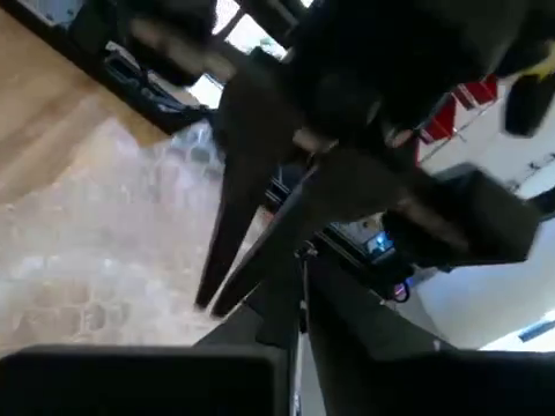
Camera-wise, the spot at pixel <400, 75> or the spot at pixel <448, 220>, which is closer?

the spot at pixel <400, 75>

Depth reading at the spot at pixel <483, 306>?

119.0 inches

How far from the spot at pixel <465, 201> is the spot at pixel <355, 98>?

2.5 inches

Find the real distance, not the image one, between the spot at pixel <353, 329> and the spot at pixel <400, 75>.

3.5 inches

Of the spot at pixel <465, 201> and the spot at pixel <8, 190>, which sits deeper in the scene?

the spot at pixel <8, 190>

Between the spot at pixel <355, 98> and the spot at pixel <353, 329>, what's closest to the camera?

the spot at pixel <353, 329>

